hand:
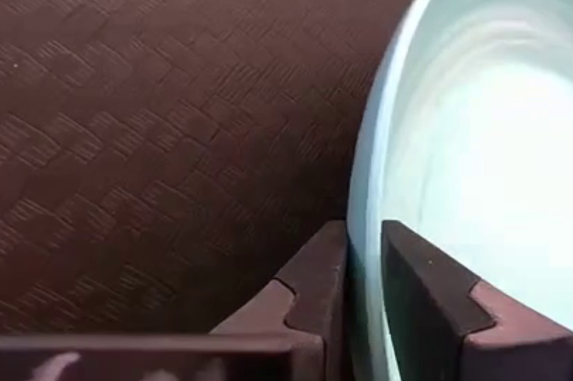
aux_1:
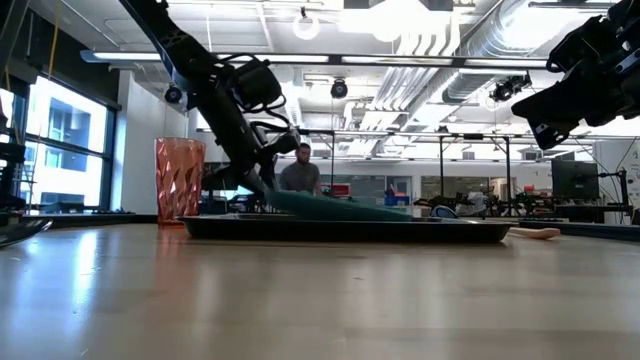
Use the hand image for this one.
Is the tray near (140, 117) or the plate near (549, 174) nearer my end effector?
the tray
